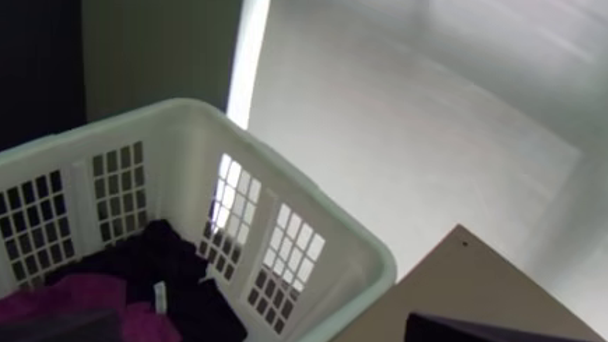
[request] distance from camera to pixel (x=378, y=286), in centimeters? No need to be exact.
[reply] It's 48 cm away.
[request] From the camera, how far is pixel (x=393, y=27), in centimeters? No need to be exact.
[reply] The depth is 59 cm.
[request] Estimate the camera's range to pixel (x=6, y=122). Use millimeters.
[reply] 1021 mm or so.
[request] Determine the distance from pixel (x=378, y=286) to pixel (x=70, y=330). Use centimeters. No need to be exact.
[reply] My estimate is 43 cm.
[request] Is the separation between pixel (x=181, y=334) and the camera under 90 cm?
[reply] Yes.
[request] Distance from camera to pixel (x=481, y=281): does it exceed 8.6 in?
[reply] Yes.
